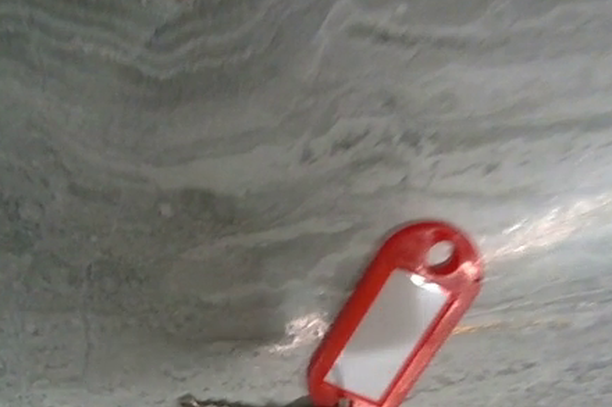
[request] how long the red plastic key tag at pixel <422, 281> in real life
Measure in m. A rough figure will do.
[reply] 0.04
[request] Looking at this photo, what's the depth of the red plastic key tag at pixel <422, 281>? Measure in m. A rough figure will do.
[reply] 0.11
